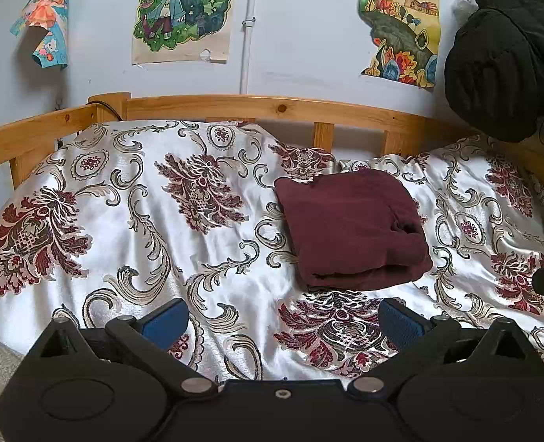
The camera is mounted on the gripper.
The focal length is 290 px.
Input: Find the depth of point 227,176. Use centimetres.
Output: 56
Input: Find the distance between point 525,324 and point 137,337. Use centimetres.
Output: 46
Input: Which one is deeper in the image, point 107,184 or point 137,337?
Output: point 107,184
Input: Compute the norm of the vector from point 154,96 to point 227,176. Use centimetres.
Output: 36
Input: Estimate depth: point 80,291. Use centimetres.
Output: 23
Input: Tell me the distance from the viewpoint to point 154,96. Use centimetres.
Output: 69
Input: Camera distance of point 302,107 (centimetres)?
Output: 67
